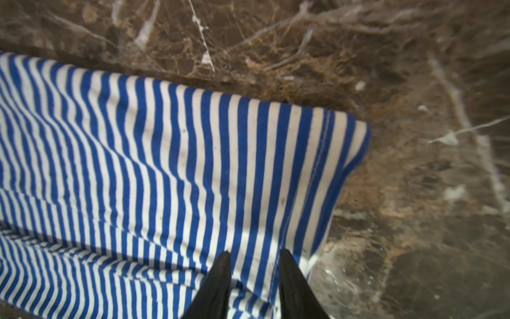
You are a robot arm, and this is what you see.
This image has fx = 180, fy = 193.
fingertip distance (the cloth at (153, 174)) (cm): 8
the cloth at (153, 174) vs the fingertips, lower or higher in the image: higher
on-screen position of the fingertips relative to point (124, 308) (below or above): above
